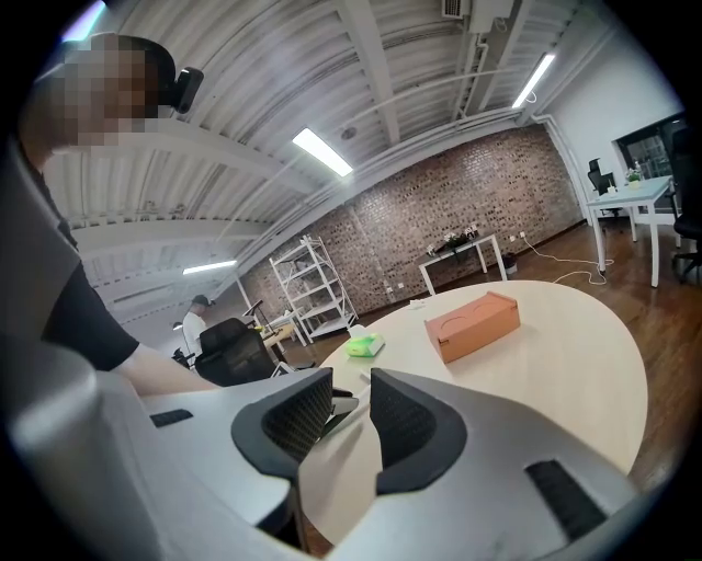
**Question:** Who's closer to the camera, the spot at column 422, row 277 or the spot at column 303, row 128?
**Answer:** spot at column 303, row 128

**Question:** Estimate the camera's range to the spot at column 353, row 251. (Unit: m) Just the number.
**Answer:** 3.40

**Question:** At what distance from the camera does the spot at column 395, row 150 appear (m)? Just the number.
**Answer:** 2.43

**Question:** How far back from the lens is the spot at column 278, row 305 (m)? Just the number.
**Answer:** 4.03

**Question:** distance the spot at column 395, row 150 and the spot at column 303, row 128
(Unit: m) Just the number.
**Answer:** 1.94

**Question:** Depth to the spot at column 265, row 180, please. (Unit: m) Just the number.
**Answer:** 2.27

